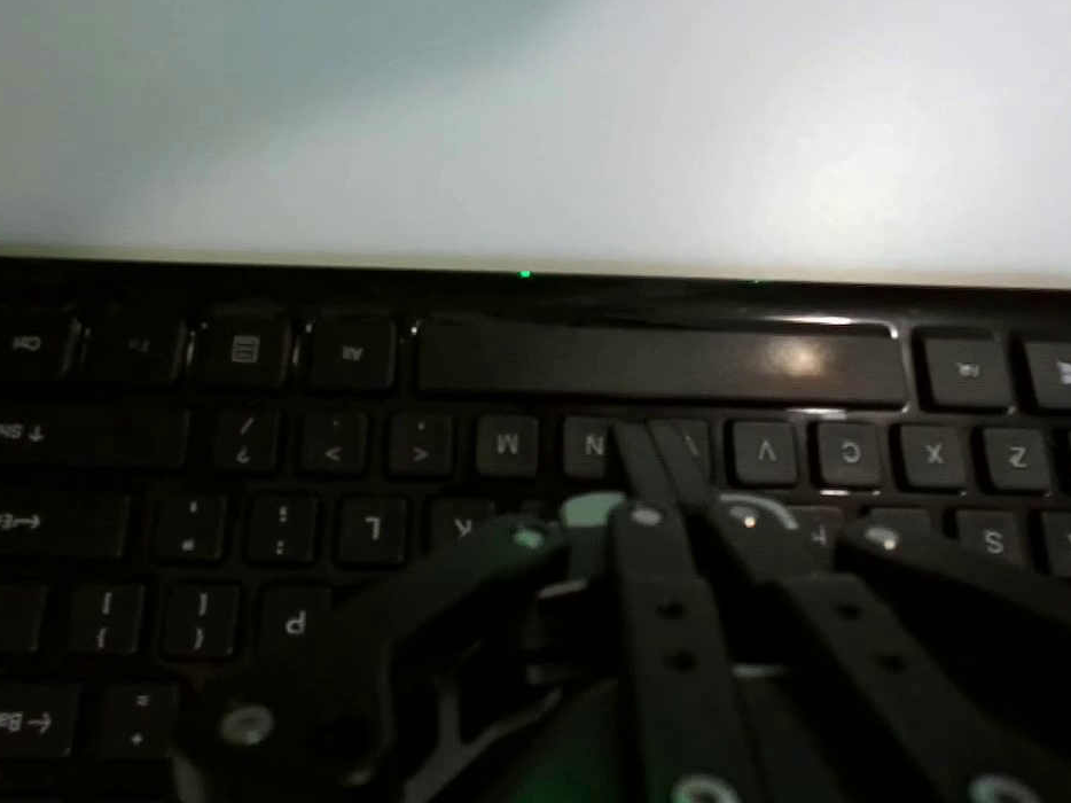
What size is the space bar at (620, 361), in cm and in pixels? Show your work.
Actual size ≈ 11.1 cm
Edges: (419, 356), (903, 369)
Size in the image = √((903 − 419)² + (369 − 356)²) = 484 px
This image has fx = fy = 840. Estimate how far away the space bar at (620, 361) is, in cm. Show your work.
Distance = focal length × actual size ÷ size in the image = 840 × 11.1 ÷ 484 = 19.3 cm
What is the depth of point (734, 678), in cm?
9.1
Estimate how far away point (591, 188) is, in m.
0.221
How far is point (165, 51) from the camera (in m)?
0.229
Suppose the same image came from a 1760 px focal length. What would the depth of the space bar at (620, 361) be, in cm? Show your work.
Distance = focal length × actual size ÷ size in the image = 1760 × 11.1 ÷ 484 = 40.4 cm
